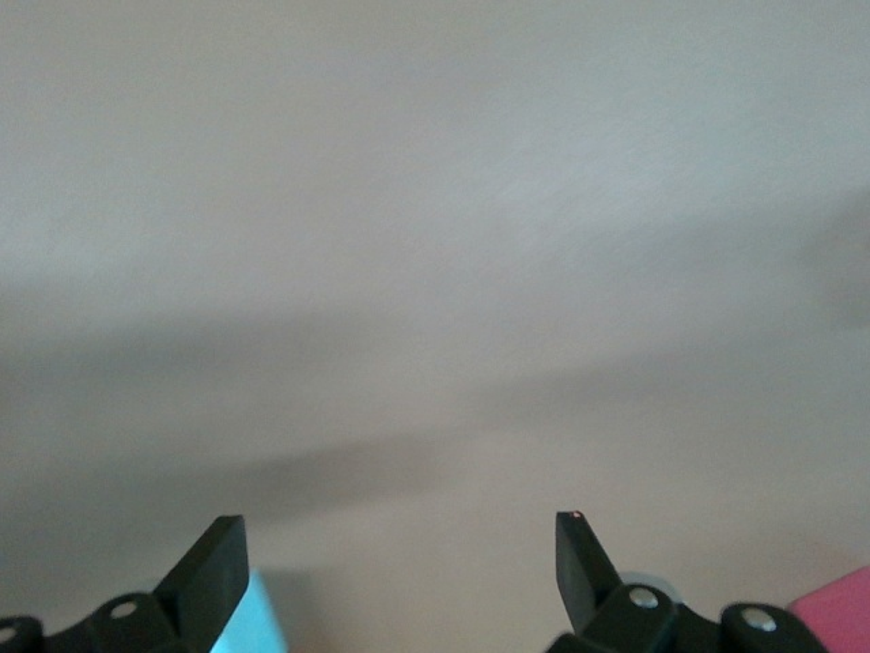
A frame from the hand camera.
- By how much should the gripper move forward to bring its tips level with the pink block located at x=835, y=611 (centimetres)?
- ~14.6 cm
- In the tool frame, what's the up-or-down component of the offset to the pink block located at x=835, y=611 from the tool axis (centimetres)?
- Down 13.5 cm
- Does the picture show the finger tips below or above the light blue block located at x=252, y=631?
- Above
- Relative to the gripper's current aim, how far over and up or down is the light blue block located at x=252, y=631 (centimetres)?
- Left 9.0 cm / down 12.0 cm
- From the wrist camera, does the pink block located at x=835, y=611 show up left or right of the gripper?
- Right
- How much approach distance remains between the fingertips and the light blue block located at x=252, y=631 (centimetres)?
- ~11.0 cm
